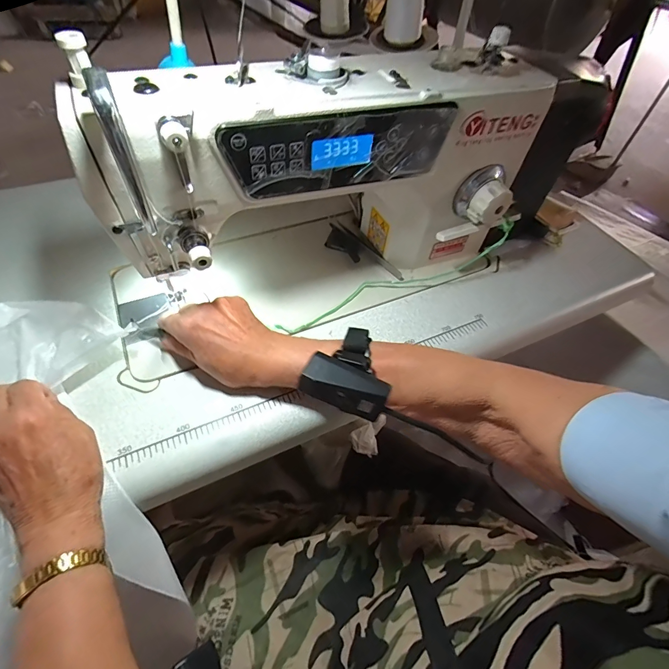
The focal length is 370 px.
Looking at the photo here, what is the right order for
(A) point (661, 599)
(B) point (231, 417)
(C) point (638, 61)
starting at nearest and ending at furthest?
(A) point (661, 599) < (B) point (231, 417) < (C) point (638, 61)

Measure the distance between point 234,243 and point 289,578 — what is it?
42.6cm

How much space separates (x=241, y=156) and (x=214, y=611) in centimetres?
46.9

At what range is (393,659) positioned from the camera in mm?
313

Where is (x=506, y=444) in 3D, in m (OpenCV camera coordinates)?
(0.135, 0.086, 0.290)

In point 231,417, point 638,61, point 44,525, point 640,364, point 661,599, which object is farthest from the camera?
point 638,61

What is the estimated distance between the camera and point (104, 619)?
23.3 centimetres

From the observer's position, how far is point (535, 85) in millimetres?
338

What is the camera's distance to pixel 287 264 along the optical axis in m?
0.488

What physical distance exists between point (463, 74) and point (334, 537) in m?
0.521

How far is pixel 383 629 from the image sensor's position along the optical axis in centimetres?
34.0

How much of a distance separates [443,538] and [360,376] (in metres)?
0.251

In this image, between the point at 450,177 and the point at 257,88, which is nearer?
the point at 257,88

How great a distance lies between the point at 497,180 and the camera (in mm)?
403

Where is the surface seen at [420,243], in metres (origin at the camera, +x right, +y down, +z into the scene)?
(0.105, -0.111, 0.447)

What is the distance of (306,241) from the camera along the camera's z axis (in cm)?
50.2

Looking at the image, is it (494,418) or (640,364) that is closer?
(494,418)

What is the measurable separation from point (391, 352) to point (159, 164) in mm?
234

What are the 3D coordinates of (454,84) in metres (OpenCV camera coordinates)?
(0.108, -0.224, 0.330)

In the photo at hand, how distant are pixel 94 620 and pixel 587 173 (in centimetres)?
162.9

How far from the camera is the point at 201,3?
1.510 metres

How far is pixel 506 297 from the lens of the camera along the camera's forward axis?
18.24 inches

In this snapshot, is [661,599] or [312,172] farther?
[312,172]
